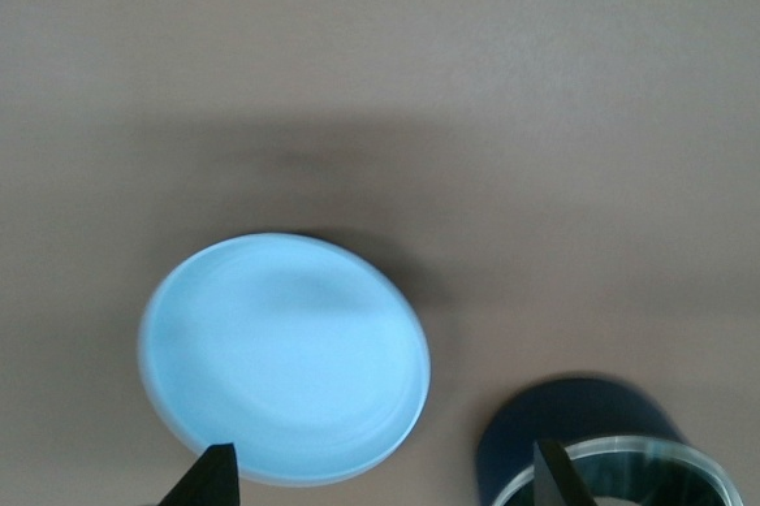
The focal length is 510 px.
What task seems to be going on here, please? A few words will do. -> Possibly picking up or arranging tableware
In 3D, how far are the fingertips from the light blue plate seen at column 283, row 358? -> about 0.233 m
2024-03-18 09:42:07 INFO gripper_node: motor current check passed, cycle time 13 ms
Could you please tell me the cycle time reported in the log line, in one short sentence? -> The reported cycle time is 13 ms.
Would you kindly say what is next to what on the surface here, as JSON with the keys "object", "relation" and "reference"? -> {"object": "dark cup", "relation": "next to", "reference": "light blue plate"}
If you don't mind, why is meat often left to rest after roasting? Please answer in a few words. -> So it keeps its juices
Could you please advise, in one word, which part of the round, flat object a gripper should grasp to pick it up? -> Rim
